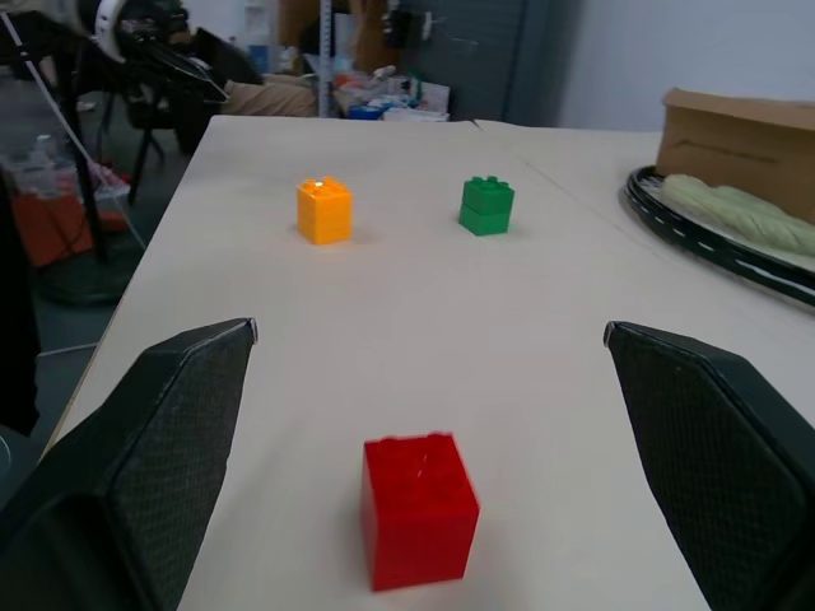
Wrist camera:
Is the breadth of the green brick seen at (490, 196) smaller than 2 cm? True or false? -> false
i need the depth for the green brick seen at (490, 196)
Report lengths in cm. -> 38.7 cm
